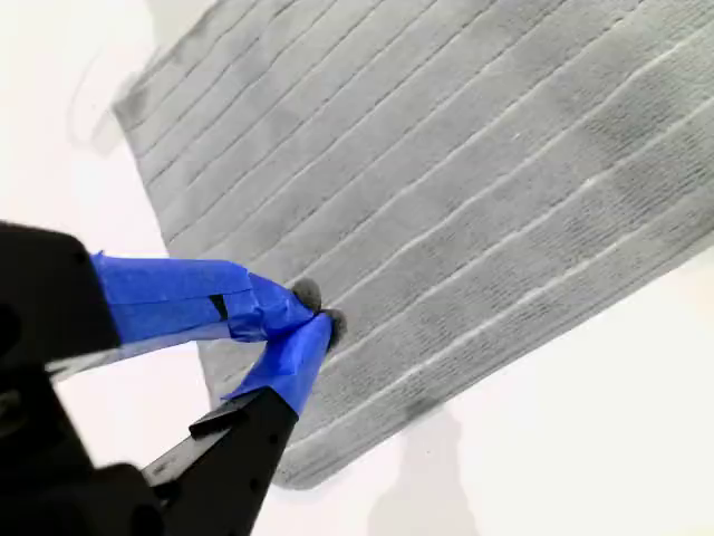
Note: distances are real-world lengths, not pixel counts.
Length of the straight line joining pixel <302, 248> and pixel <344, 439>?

~9.0 centimeters

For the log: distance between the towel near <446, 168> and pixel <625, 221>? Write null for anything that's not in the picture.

~7.2 centimeters

